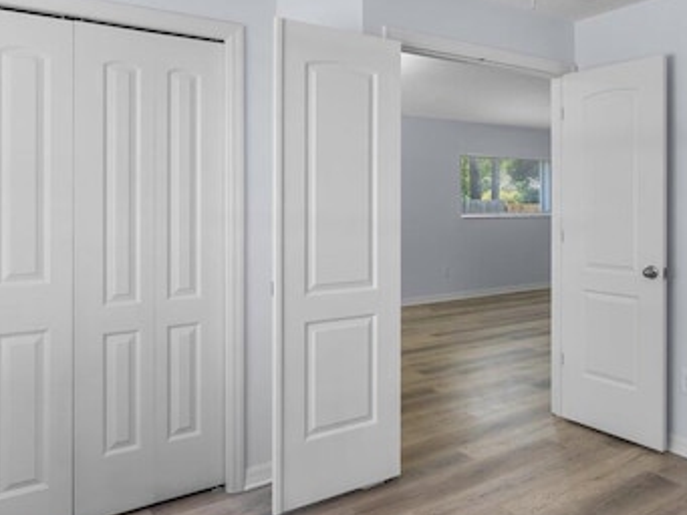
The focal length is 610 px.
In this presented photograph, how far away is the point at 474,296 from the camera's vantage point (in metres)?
8.29

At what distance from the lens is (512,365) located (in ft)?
16.5

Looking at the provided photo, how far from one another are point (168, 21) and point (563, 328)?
111 inches

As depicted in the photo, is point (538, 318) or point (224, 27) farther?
point (538, 318)

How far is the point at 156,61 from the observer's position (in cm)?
270

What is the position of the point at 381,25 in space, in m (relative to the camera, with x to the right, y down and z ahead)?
(0.19, -1.16, 2.92)

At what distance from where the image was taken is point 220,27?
279 cm

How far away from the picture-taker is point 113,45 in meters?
2.61

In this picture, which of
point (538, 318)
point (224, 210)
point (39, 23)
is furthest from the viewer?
point (538, 318)

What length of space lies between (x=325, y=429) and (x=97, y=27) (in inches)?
79.0

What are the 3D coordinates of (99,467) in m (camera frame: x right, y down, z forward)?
(-1.01, 0.87, 2.77)

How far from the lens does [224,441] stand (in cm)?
304

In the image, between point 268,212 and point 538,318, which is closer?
point 268,212

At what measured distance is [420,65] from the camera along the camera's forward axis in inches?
192

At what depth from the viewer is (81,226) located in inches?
103

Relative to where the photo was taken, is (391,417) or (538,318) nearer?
(391,417)

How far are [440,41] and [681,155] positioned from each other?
1.45 meters

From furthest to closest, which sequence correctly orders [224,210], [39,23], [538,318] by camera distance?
[538,318] > [224,210] > [39,23]

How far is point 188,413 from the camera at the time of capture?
2949 millimetres

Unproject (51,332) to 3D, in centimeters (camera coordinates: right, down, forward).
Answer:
(-116, 29, 261)

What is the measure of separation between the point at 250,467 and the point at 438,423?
1242 mm

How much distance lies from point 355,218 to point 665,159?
1.72 m

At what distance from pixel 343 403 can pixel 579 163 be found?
1.97m
